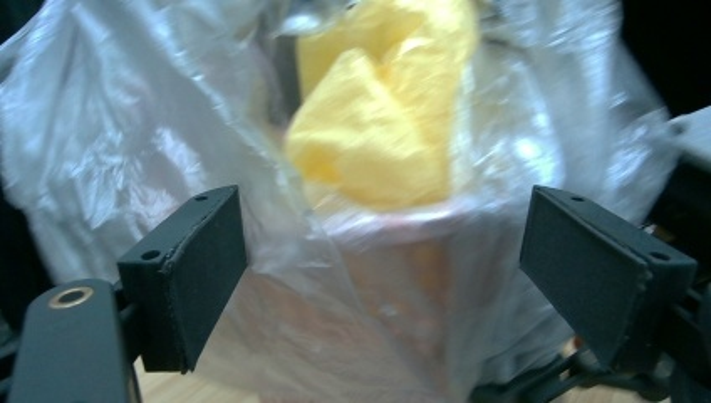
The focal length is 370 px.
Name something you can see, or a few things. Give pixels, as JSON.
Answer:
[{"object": "yellow bag", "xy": [378, 126]}, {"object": "clear bag", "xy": [126, 126]}]

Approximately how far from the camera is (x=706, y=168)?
13.5cm

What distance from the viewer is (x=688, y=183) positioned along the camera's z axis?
0.135m
